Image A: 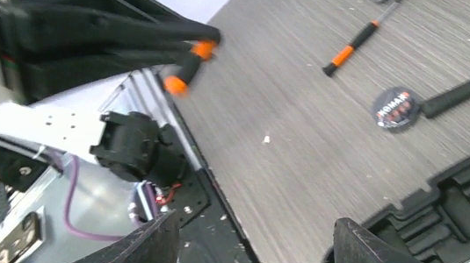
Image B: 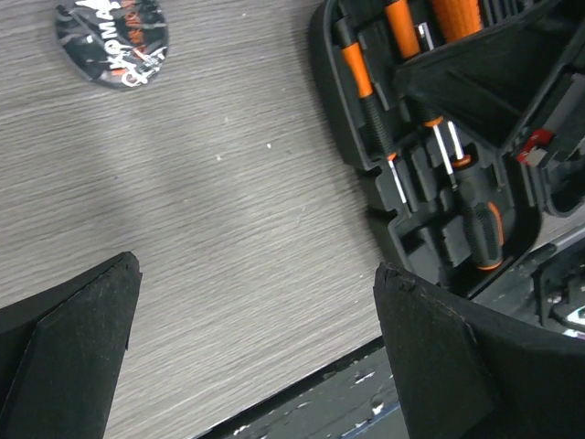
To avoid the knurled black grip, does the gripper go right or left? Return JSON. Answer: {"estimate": "left"}
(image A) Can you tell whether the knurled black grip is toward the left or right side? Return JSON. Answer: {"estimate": "right"}
